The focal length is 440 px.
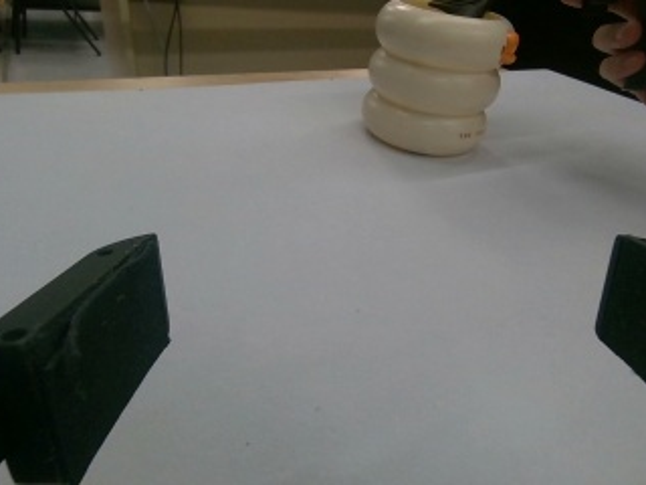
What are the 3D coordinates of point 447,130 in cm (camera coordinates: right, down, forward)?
(9.3, -8.3, 32.3)

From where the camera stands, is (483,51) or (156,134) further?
(156,134)

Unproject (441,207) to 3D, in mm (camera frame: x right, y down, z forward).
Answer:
(76, -23, 278)

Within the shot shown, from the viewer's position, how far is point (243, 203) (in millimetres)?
255

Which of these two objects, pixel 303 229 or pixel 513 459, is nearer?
pixel 513 459

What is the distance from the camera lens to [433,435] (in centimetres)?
14.9

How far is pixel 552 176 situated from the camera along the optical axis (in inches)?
13.33

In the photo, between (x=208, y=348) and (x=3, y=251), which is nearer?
(x=208, y=348)

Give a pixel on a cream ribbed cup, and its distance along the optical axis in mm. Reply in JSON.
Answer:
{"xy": [431, 81], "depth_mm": 307}

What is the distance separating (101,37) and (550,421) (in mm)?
3531

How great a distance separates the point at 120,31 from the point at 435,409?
1651 millimetres

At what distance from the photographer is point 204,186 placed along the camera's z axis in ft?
0.870

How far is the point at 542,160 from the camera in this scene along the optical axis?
36.2 centimetres

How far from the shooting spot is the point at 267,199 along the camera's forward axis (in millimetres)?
262

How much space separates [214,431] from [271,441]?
19 millimetres

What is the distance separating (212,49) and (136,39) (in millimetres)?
240

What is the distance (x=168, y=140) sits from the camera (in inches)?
12.23

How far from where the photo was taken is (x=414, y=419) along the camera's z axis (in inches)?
6.02
